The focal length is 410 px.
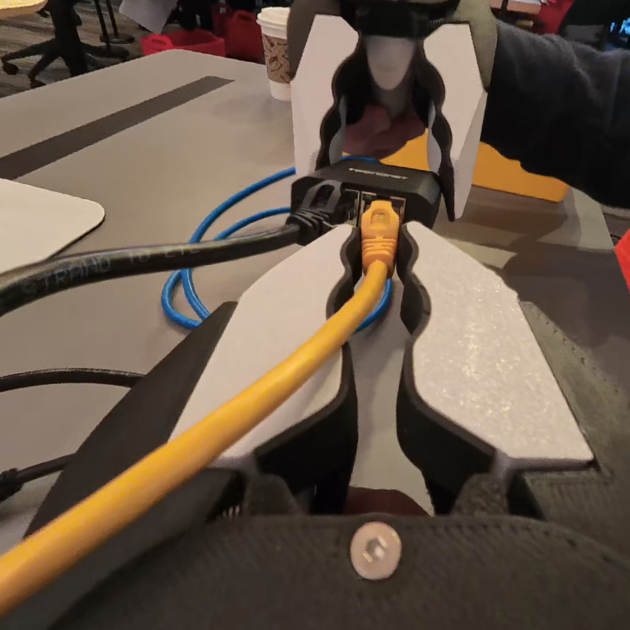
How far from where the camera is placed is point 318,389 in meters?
0.08

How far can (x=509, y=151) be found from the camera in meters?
0.29

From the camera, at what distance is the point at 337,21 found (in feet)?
0.62

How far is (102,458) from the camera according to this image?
72 millimetres

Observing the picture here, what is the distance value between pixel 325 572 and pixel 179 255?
82 mm

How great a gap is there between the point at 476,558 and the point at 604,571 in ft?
0.05

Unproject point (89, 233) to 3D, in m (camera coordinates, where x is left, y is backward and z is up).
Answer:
(0.182, -0.372, 0.072)

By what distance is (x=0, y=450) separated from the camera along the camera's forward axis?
242 millimetres

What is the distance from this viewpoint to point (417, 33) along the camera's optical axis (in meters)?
0.19

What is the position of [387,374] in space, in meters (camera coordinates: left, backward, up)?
(-0.049, -0.269, -0.036)

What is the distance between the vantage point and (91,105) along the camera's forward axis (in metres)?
0.57

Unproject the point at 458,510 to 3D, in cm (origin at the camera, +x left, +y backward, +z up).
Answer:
(-2.0, -5.7, -2.6)

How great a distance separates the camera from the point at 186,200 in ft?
1.34

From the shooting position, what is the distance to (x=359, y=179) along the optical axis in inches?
5.77
